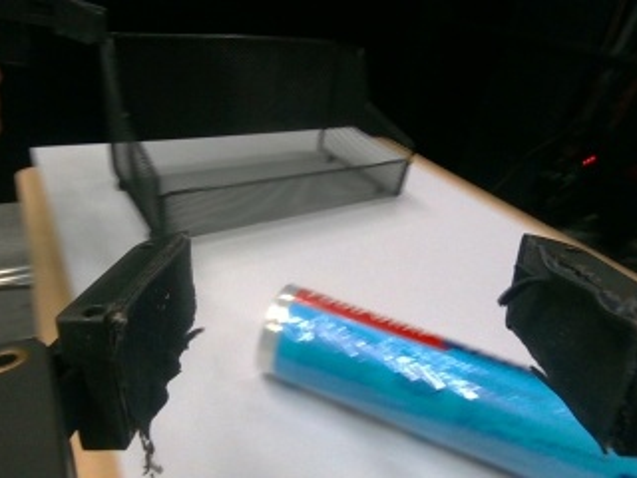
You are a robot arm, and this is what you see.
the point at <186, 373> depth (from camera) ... 11.1in
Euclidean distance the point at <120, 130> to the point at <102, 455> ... 11.4in
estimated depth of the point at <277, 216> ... 18.0in
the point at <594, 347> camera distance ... 3.0in
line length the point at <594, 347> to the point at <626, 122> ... 90.2in
